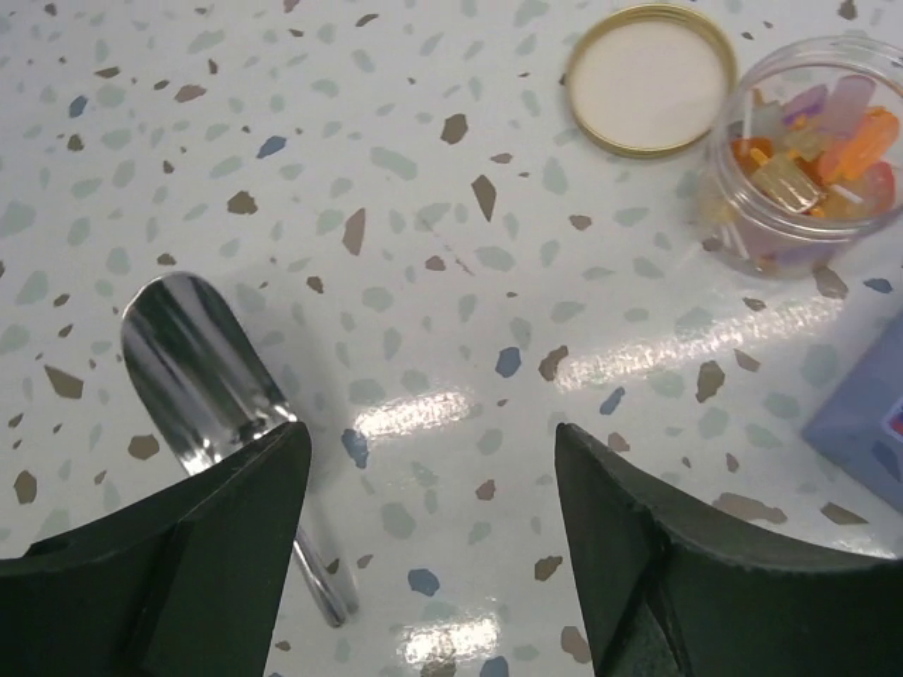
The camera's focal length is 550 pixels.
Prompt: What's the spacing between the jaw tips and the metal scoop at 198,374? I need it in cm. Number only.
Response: 14.9

